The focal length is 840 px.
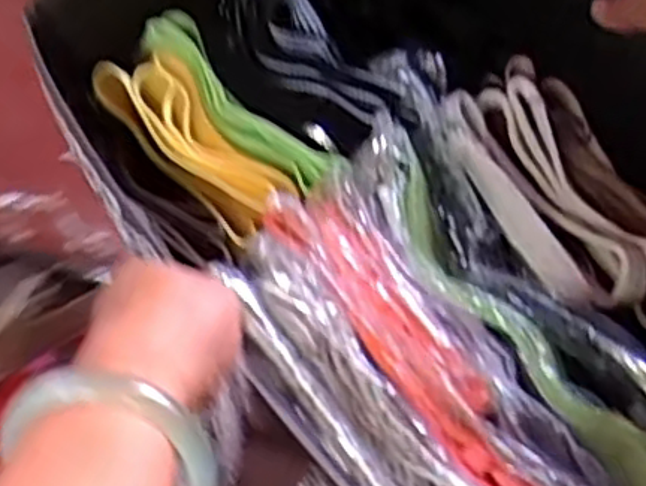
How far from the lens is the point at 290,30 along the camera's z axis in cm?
57.9

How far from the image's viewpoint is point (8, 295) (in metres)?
1.23

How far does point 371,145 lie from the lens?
51.4 cm

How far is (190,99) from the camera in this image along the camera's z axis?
21.22 inches

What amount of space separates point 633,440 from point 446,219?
158mm

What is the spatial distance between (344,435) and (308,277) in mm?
82

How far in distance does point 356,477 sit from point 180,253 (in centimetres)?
16.1

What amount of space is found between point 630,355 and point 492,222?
12.2cm

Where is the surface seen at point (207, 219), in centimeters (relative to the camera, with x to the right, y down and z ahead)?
(-6.8, -1.4, 49.1)

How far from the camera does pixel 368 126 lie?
522mm

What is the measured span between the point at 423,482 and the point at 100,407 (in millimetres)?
191

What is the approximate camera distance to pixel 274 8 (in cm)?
58.2

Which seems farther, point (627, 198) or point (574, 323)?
point (627, 198)

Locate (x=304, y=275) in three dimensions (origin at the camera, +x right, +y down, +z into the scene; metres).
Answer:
(-0.010, 0.017, 0.440)

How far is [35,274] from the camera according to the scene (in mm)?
1213

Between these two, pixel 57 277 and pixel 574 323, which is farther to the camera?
pixel 57 277

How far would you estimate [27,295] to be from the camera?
48.43 inches

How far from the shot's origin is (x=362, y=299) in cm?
44.7

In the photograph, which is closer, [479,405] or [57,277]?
[479,405]

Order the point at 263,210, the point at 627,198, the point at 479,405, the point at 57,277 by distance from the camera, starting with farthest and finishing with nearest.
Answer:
the point at 57,277
the point at 627,198
the point at 263,210
the point at 479,405

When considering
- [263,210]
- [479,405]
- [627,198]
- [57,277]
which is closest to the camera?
[479,405]

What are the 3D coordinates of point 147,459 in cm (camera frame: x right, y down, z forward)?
(-5.6, 6.9, 26.8)

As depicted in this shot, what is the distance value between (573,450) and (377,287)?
123 mm
